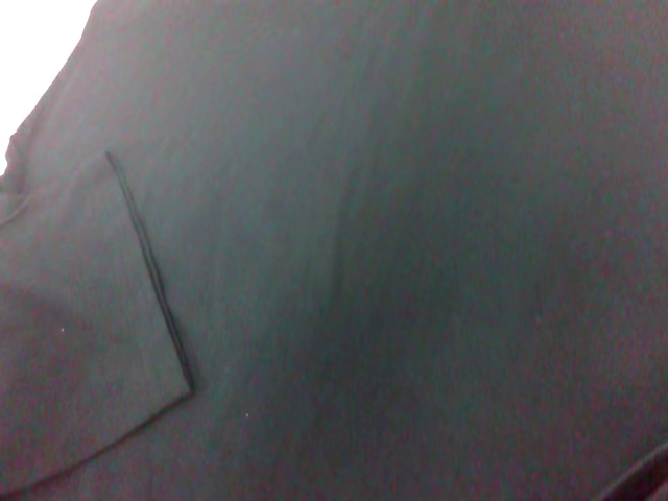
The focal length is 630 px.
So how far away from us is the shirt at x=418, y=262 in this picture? 10.7 inches
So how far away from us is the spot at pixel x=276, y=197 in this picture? 12.6 inches
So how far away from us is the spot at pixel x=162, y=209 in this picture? 13.7 inches
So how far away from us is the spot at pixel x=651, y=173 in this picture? 9.7 inches
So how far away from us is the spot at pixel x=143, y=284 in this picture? 13.0 inches
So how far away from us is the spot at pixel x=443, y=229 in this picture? 10.8 inches
